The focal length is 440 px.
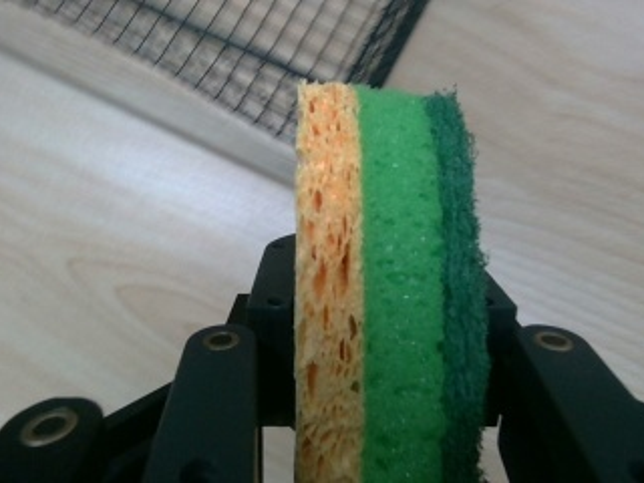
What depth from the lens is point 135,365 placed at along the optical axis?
0.20 meters

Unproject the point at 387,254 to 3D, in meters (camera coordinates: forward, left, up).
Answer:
(0.069, -0.010, -0.002)

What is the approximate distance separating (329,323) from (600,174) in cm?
21.0

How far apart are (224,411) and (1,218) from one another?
0.22 meters

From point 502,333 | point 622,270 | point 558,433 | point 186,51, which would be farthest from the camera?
point 186,51

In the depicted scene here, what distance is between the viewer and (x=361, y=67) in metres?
0.23

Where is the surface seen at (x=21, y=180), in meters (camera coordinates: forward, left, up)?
(0.224, 0.154, 0.031)

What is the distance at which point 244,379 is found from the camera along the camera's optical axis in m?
0.06

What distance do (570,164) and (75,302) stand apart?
0.832 ft

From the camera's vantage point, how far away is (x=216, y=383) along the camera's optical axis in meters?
0.06

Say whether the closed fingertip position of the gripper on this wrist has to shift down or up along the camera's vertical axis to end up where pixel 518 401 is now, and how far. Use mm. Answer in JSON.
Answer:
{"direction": "down", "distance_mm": 19}

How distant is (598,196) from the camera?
21.5 centimetres

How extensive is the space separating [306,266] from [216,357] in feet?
0.07

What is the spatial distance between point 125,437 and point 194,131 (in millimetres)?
187

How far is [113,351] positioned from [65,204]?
7.9 cm

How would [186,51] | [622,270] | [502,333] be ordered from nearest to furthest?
1. [502,333]
2. [622,270]
3. [186,51]

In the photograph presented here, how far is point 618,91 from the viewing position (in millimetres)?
227

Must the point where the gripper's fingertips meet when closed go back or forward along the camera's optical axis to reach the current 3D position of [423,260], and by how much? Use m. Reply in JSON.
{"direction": "back", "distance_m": 0.044}

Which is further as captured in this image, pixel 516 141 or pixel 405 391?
pixel 516 141

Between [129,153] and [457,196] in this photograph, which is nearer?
[457,196]

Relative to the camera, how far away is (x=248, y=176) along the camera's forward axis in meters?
0.22

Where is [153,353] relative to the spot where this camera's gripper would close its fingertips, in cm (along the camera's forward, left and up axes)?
(9.2, 8.8, -4.6)

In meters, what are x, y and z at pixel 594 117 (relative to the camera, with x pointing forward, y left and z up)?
(0.224, -0.141, 0.064)

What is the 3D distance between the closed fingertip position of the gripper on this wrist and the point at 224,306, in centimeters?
11.4

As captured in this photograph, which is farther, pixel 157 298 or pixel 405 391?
pixel 157 298

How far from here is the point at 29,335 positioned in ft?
0.68

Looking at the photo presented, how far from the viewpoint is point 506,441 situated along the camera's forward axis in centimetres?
7.6
